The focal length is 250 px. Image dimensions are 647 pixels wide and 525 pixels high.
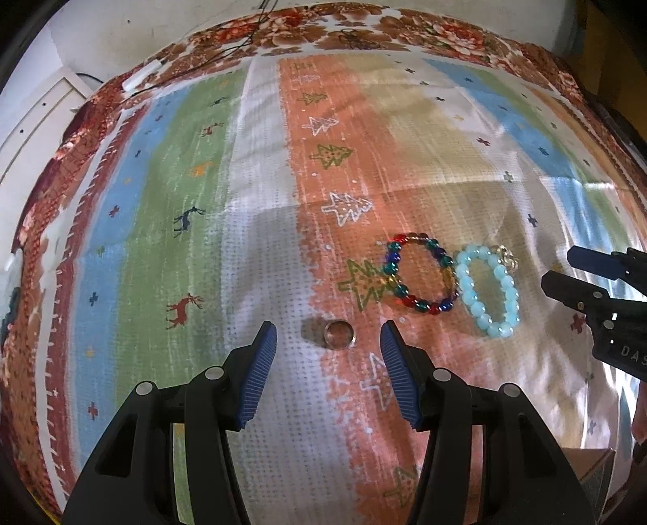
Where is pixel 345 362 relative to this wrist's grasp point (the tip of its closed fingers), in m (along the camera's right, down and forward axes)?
(0.012, 0.026, 0.018)

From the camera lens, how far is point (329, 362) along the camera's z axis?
14.8 centimetres

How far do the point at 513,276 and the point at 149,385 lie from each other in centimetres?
24.4

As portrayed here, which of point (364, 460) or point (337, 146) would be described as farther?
point (337, 146)

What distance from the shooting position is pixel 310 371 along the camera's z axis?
0.475 ft

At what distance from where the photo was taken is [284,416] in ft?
0.431

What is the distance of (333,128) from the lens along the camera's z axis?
0.824 ft

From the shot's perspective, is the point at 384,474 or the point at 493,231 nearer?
the point at 384,474

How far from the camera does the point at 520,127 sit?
263 mm

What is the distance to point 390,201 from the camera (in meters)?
0.204

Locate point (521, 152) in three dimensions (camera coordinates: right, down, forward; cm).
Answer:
(25.9, -15.3, 23.2)

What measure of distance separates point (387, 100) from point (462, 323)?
293mm

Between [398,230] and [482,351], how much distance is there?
115 mm

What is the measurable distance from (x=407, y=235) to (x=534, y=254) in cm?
13.2

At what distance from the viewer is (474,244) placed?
18.2cm

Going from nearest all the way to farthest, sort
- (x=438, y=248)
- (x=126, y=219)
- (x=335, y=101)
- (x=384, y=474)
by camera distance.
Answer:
(x=384, y=474) < (x=438, y=248) < (x=126, y=219) < (x=335, y=101)

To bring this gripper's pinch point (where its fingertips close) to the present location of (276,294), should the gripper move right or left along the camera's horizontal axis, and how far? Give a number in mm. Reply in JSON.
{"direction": "left", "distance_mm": 35}

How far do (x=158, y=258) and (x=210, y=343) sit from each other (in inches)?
3.83

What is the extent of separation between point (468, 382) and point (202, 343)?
7.31 inches

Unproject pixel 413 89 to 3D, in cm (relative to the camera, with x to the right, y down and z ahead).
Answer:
(13.1, -27.2, 29.3)

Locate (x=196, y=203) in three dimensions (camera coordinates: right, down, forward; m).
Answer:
(-0.125, -0.060, 0.208)

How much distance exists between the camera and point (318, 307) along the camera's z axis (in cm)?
16.5

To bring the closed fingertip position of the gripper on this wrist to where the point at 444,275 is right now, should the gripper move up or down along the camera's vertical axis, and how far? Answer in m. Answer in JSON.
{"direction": "up", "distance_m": 0.028}

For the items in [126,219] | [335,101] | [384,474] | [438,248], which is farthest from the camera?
[335,101]

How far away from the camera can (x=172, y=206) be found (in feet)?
0.684

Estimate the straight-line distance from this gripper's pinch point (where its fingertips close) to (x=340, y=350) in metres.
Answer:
0.030

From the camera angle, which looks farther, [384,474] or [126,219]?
[126,219]
